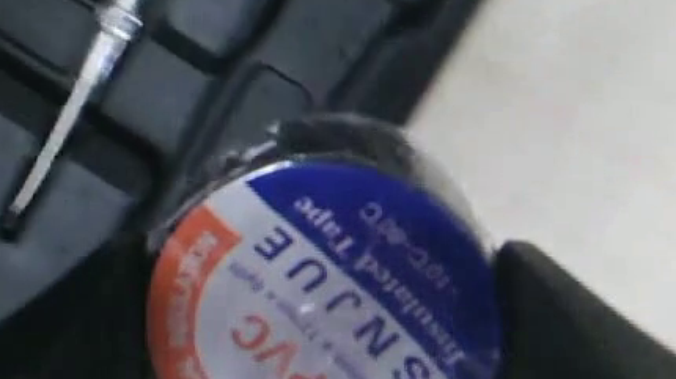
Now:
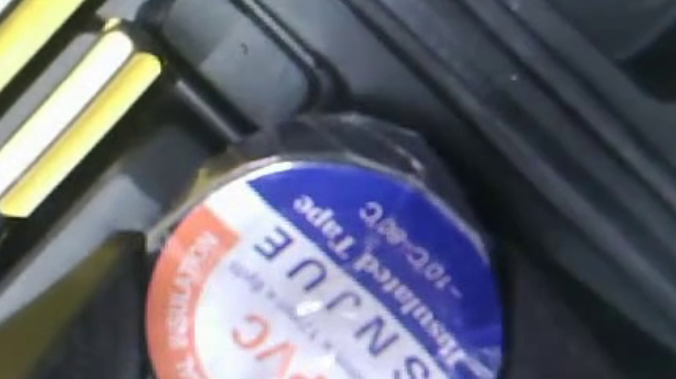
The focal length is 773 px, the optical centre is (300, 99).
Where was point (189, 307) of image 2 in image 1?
moved
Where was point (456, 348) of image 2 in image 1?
moved
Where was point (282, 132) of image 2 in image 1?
moved
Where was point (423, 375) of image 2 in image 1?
moved
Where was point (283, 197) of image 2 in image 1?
moved
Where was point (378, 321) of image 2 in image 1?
moved
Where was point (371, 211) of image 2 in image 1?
moved
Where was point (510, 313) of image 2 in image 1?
on the gripper
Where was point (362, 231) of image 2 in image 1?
moved
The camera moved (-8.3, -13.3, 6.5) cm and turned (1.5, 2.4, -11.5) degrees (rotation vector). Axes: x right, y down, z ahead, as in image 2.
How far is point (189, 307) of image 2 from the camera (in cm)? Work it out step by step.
In image 1: it moved, so can't triangulate
Estimated depth: about 10.8 cm
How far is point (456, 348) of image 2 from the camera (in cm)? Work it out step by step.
In image 1: it moved, so can't triangulate
Estimated depth: about 10.6 cm
